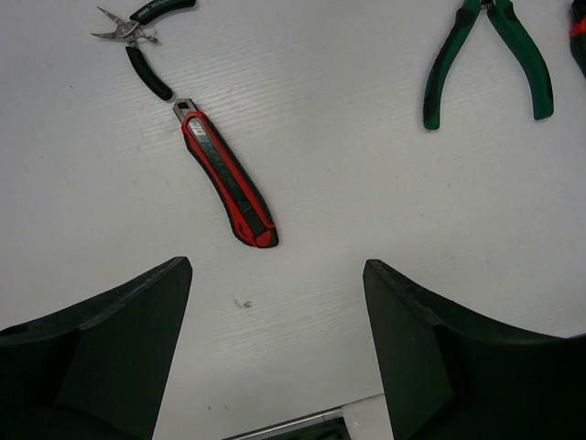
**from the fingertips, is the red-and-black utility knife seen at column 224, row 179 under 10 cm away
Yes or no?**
no

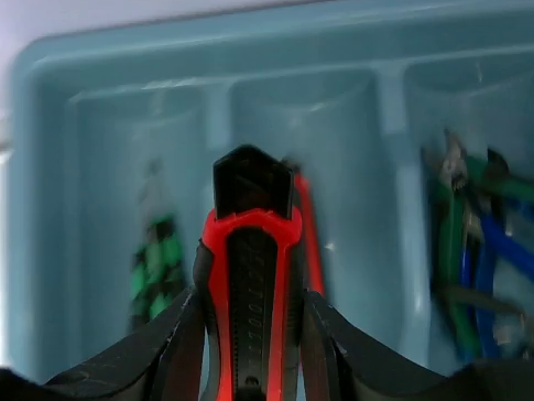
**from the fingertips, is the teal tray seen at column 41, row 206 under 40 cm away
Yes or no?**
yes

